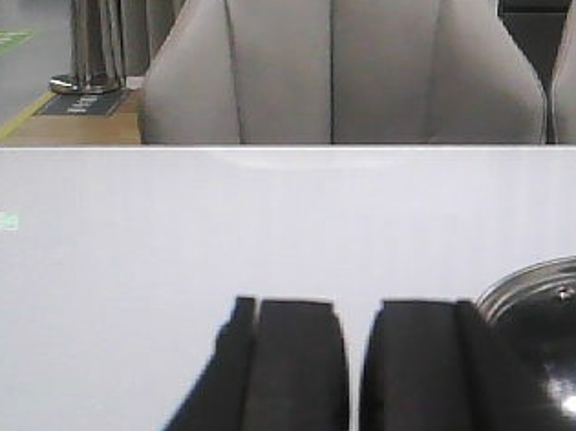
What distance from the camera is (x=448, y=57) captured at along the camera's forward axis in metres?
1.106

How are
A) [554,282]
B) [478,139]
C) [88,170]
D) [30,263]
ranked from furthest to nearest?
1. [478,139]
2. [88,170]
3. [30,263]
4. [554,282]

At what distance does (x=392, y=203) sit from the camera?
741 millimetres

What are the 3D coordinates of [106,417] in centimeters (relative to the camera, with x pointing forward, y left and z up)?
(47.4, 9.1, -10.2)

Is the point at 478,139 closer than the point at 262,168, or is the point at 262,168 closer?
the point at 262,168

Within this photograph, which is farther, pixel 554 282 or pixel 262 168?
pixel 262 168

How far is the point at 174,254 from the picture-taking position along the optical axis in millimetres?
652

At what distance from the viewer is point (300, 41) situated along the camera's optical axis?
1.149 m

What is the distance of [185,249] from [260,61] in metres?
0.522

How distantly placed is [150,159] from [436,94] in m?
0.436

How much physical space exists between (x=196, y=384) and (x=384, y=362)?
0.021 m

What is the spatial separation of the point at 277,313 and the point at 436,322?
0.062 ft

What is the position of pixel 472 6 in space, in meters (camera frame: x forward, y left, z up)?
(1.112, -0.234, 0.266)

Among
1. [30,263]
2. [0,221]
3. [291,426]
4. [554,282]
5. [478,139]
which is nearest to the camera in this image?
[291,426]

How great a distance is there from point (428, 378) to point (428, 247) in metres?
0.569

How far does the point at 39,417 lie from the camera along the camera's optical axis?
0.475 meters

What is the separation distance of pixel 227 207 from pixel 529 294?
372mm

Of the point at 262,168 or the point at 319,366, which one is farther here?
the point at 262,168

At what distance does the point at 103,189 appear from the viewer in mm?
766

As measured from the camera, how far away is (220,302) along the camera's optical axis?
587 mm

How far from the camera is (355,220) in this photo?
2.326 ft

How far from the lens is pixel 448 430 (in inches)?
3.56

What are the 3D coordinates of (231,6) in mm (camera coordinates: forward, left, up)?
(1117, 71, 262)
